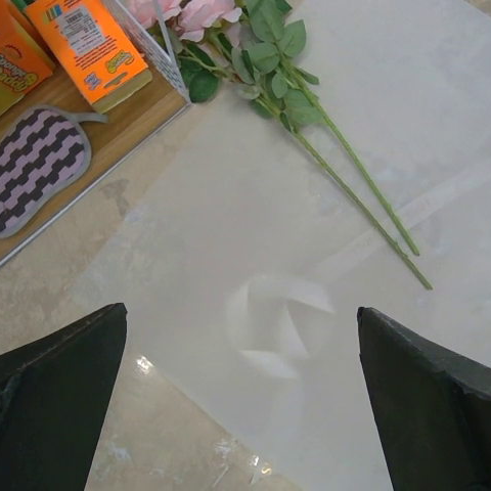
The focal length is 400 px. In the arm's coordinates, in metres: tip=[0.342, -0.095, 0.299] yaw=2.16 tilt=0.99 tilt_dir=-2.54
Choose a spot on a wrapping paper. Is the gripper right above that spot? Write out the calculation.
Wrapping paper: pixel (242, 266)
Where the gripper would land: (257, 311)
Offset right in the image ≈ -0.016 m
Offset up in the image ≈ 0.049 m
Image right, in the arm's axes = (cos(yaw), sin(yaw)) = (cos(2.16), sin(2.16)) = (-0.556, 0.831)
Image up, in the arm's axes = (-sin(yaw), cos(yaw)) = (-0.831, -0.556)
Move = offset right × image right + offset up × image up = -0.016 × (-0.556, 0.831) + 0.049 × (-0.831, -0.556) = (-0.032, -0.041) m
New position = tip + move = (0.342, -0.095) + (-0.032, -0.041) = (0.310, -0.136) m
Length of the move = √((-0.032)² + (-0.041)²) = 0.052 m
Lined up (within 0.02 m)? 0.052 ≥ 0.02, so no
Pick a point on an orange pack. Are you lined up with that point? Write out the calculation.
Orange pack: pixel (82, 33)
Where the gripper would land: (257, 311)
Offset right in the image ≈ -0.177 m
Offset up in the image ≈ 0.281 m
Image right, in the arm's axes = (cos(yaw), sin(yaw)) = (cos(2.16), sin(2.16)) = (-0.556, 0.831)
Image up, in the arm's axes = (-sin(yaw), cos(yaw)) = (-0.831, -0.556)
Move = offset right × image right + offset up × image up = -0.177 × (-0.556, 0.831) + 0.281 × (-0.831, -0.556) = (-0.135, -0.303) m
New position = tip + move = (0.342, -0.095) + (-0.135, -0.303) = (0.207, -0.398) m
Length of the move = √((-0.135)² + (-0.303)²) = 0.332 m
Lined up (within 0.02 m)? 0.332 ≥ 0.02, so no
